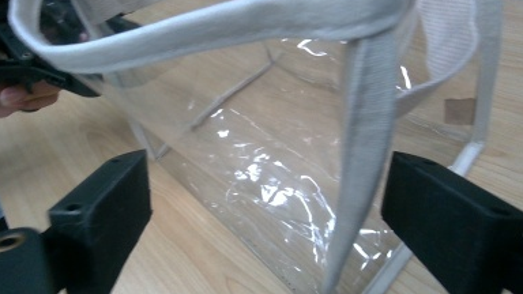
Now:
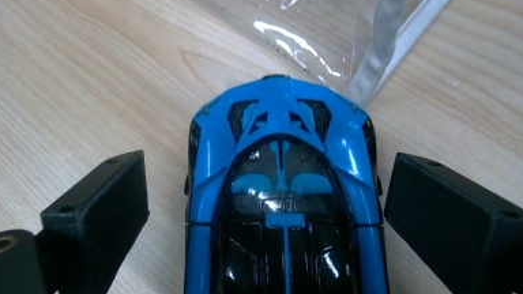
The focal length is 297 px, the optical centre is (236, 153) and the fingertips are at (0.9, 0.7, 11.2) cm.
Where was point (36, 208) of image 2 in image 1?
out of view
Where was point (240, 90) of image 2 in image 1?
out of view
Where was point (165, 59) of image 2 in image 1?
[215, 282]
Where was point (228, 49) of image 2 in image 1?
[256, 279]
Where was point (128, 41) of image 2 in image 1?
[193, 264]
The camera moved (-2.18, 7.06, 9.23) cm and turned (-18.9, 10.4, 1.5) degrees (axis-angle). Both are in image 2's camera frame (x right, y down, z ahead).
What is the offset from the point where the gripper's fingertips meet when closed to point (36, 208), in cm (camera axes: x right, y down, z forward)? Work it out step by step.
Match in image 1: out of view, so can't triangulate
Estimated depth ≈ 12.9 cm
Right of the camera = (x - centre x) · depth / focal length = (36 - 236) · 12.9 / 297 = -8.7 cm
Down from the camera = (y - centre y) · depth / focal length = (208 - 153) · 12.9 / 297 = 2.4 cm
From the fingertips = (right, down, depth) - fingertips = (-8.7, 2.4, 12.9) - (0.9, 0.7, 11.2) = (-9.6, 1.7, 1.7) cm
Between the fingers? no
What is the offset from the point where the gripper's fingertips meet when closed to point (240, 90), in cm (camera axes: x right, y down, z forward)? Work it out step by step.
Match in image 1: out of view, so can't triangulate
Estimated depth ≈ 12.0 cm
Right of the camera = (x - centre x) · depth / focal length = (240 - 236) · 12.0 / 297 = 0.2 cm
Down from the camera = (y - centre y) · depth / focal length = (90 - 153) · 12.0 / 297 = -2.5 cm
From the fingertips = (right, down, depth) - fingertips = (0.2, -2.5, 12.0) - (0.9, 0.7, 11.2) = (-0.7, -3.2, 0.8) cm
Between the fingers? no
